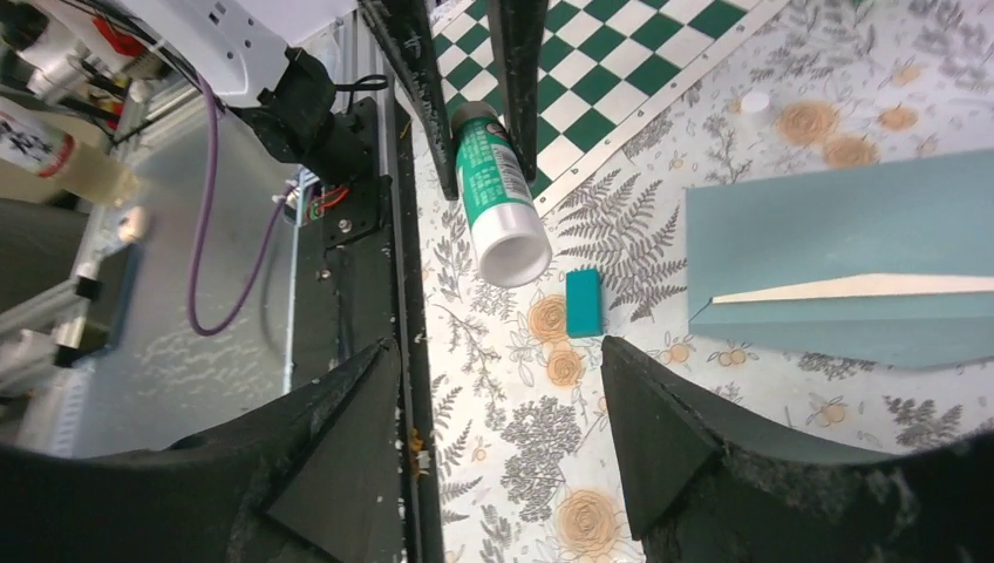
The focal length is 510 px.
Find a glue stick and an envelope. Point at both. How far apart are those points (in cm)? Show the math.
Glue stick: pixel (512, 246), depth: about 12.7 cm
Envelope: pixel (839, 257), depth: about 32.7 cm
Offset in the image plane: about 21.7 cm
Depth offset = 32.7 - 12.7 = 20.0 cm
Straight-line distance = sqrt(offset in the image plane^2 + depth offset^2) = sqrt(21.7^2 + 20.0^2) = 29.5 cm
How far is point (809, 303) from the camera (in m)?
0.324
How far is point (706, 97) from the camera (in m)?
0.418
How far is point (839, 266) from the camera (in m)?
0.324
